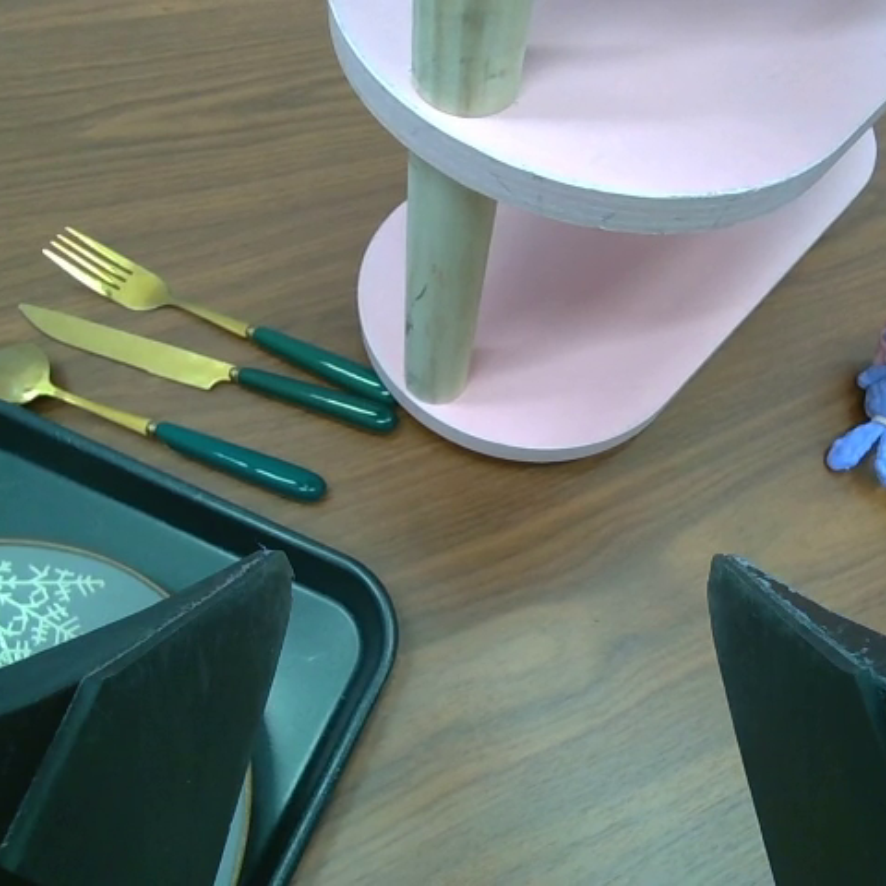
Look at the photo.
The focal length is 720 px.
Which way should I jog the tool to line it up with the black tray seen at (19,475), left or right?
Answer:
Left
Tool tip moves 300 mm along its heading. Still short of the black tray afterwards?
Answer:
No
